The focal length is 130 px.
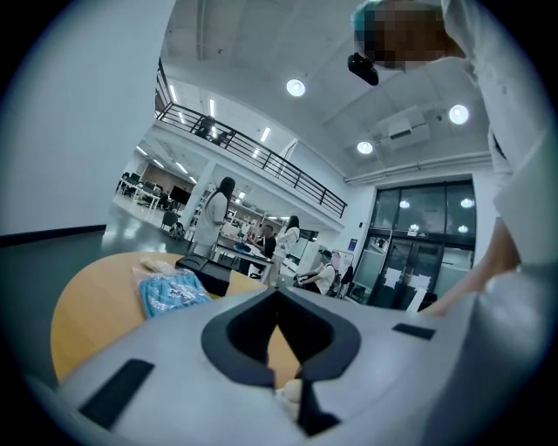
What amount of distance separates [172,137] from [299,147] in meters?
4.425

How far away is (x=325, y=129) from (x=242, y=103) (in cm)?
328.1

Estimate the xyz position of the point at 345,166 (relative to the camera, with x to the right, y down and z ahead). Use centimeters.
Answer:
(306.2, -259.2, 539.5)

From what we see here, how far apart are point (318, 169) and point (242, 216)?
3.637m

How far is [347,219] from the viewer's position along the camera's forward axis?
17.477ft

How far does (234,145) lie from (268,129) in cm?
232.0

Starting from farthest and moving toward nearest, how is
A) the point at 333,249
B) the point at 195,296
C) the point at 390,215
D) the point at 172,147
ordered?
the point at 333,249, the point at 390,215, the point at 172,147, the point at 195,296

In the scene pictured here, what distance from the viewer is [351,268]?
152.26 inches

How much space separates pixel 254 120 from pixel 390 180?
6138mm

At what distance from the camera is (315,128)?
4.423 m

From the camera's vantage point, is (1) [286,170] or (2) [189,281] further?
(1) [286,170]

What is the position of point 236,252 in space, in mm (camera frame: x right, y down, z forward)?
(-507, 350, 1518)

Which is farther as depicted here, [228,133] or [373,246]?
[373,246]

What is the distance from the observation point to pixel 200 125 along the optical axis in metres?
3.114

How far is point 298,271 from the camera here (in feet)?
19.383

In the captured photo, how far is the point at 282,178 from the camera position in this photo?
461.8 cm

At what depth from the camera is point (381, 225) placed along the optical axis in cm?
417.0

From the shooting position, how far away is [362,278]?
4.014 metres

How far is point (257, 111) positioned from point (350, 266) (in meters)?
6.248

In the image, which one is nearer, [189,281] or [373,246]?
[189,281]

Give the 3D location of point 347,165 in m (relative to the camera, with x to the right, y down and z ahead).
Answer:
(3.149, -2.679, 5.371)

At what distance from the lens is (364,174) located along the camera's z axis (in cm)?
471.4

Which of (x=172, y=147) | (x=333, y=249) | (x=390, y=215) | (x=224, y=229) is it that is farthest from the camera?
(x=333, y=249)
